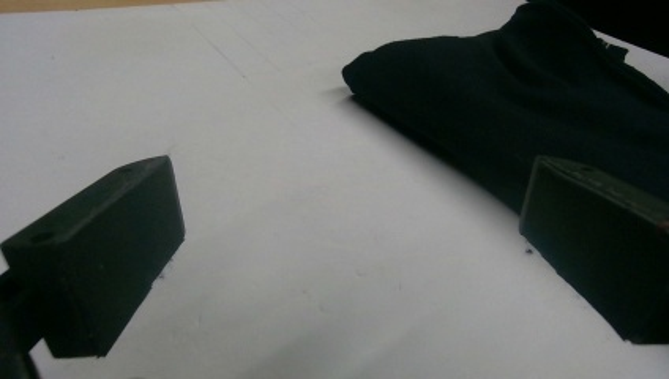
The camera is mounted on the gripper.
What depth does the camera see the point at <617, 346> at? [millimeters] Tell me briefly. In camera coordinates, the point at <617, 346> has a depth of 143 millimeters.
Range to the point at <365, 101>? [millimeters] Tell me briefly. Seen from the camera, the point at <365, 101> lies at a depth of 254 millimeters.
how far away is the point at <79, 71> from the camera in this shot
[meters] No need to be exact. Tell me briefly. The point at <79, 71> is at a depth of 0.23 meters.
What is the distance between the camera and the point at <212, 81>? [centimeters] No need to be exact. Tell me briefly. In camera coordinates, the point at <212, 81> has a depth of 25 centimeters.
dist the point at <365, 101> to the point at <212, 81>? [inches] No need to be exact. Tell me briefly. The estimated distance from the point at <212, 81> to the point at <365, 101> is 4 inches.
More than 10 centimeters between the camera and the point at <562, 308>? yes
